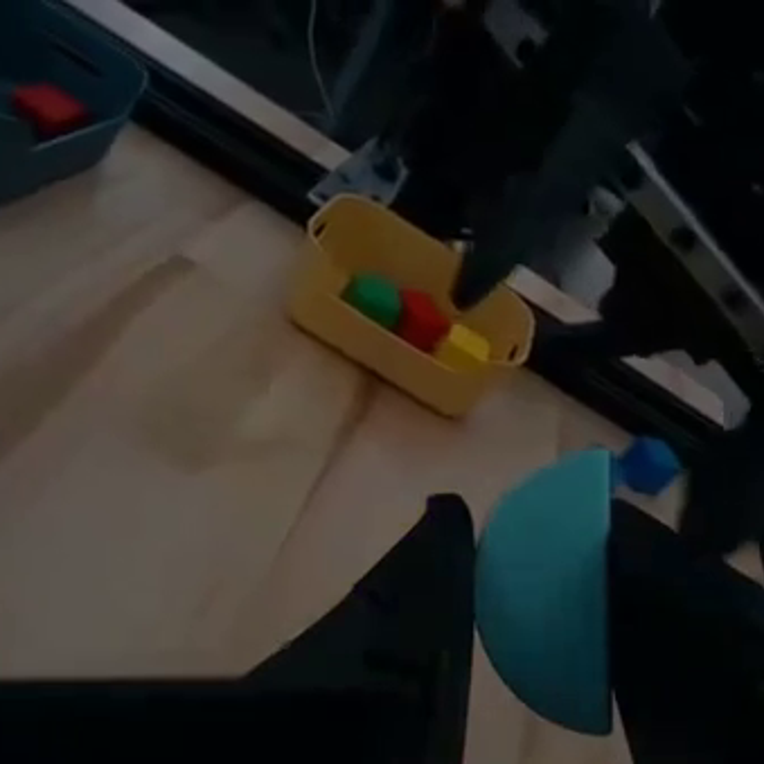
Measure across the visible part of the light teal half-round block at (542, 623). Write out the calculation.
Real size ≈ 2.9 cm
Opposite edges: (542, 715), (544, 469)
Size in the image = √((544 - 542)² + (715 - 469)²) = 246 px
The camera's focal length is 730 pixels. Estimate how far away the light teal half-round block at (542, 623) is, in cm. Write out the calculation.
Distance from the camera = focal length · real size / size in the image = 730 · 2.9 / 246 = 8.6 cm
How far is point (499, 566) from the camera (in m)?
0.089
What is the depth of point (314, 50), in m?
2.681
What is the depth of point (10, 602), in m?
0.246
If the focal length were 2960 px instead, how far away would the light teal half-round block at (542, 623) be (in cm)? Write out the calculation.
Distance from the camera = focal length · real size / size in the image = 2960 · 2.9 / 246 = 34.9 cm
